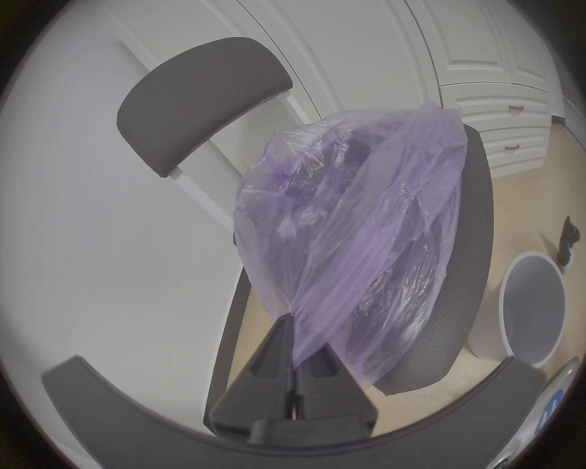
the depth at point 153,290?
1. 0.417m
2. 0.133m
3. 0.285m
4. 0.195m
1. 0.417m
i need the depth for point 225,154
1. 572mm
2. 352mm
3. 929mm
1. 572mm
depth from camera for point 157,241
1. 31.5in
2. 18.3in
2. 18.3in
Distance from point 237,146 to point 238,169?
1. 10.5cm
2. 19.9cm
1. 10.5cm
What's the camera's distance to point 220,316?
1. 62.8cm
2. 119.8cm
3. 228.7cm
1. 62.8cm
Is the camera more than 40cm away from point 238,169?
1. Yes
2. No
1. Yes
